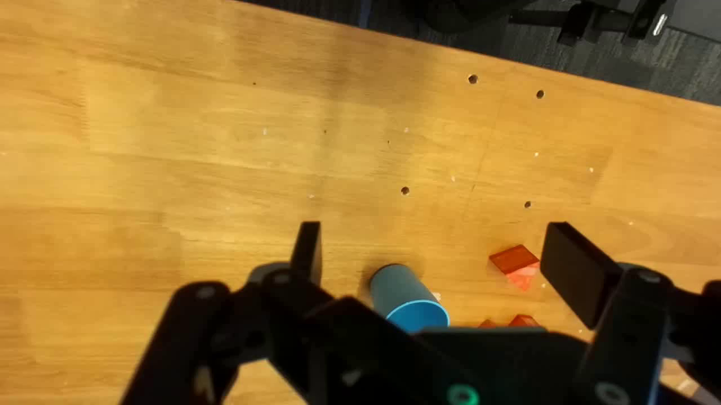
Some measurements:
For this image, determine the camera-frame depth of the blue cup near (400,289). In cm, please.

45.1 centimeters

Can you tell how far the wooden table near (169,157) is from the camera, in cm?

38.7 centimeters

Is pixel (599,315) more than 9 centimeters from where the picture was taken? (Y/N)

Y

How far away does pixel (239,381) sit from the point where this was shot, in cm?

51.4 centimeters

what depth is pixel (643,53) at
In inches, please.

50.3 inches

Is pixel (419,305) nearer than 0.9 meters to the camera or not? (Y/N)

Y

